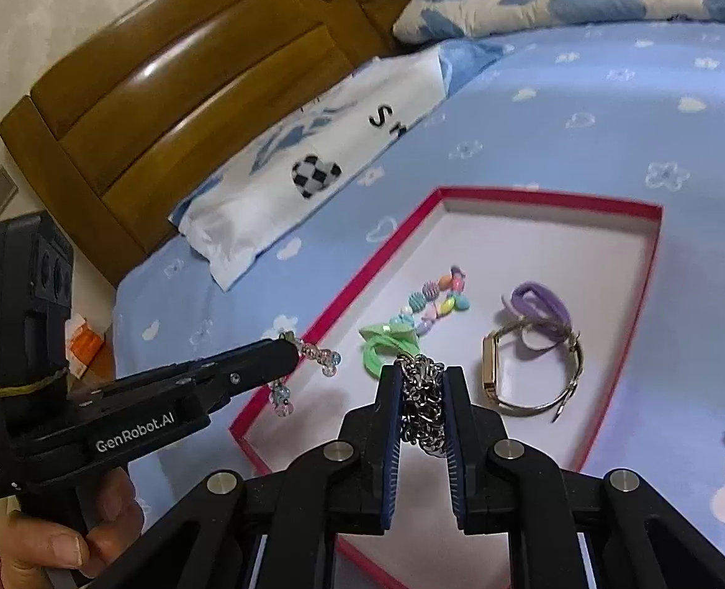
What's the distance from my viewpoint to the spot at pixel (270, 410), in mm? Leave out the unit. 280
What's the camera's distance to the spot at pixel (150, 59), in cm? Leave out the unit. 65.2
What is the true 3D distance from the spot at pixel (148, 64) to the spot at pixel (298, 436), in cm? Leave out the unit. 85.7
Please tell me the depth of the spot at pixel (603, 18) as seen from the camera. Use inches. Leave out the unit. 20.7
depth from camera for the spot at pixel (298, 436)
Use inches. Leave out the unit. 10.3
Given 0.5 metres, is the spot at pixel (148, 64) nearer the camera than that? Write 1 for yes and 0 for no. 0
